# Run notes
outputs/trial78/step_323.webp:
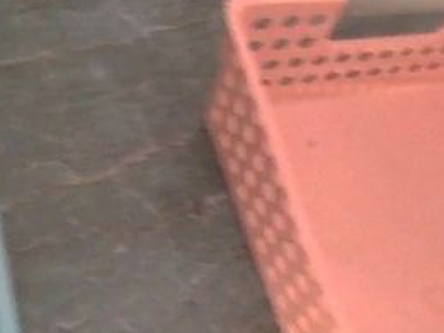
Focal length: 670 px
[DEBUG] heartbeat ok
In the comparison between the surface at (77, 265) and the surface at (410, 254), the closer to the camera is the surface at (77, 265).
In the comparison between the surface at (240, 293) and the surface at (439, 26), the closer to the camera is the surface at (240, 293).
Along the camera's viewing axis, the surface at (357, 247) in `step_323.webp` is 0.35 metres out.
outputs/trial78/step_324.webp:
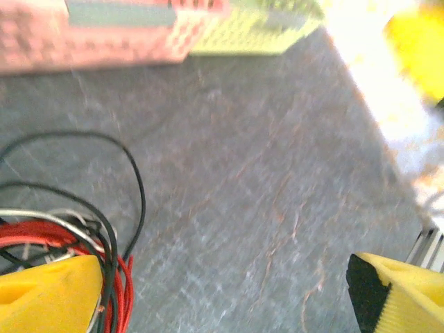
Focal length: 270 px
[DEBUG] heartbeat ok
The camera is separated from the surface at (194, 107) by 0.30 metres.
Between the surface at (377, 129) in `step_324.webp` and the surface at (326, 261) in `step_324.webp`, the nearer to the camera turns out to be the surface at (326, 261) in `step_324.webp`.
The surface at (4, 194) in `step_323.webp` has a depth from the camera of 0.32 metres.
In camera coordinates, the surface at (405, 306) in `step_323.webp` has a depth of 0.34 metres.
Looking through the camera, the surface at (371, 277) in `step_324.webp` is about 0.08 metres away.
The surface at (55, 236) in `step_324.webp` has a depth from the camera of 0.17 metres.
